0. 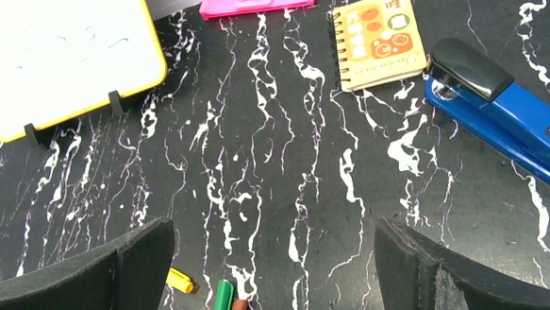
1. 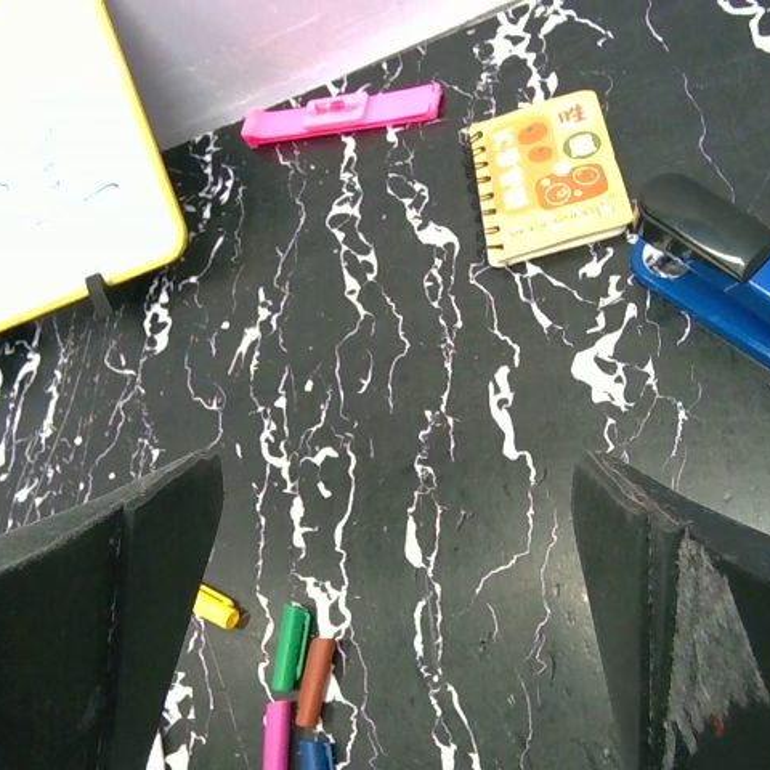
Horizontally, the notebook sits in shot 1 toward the right.
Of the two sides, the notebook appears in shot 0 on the right.
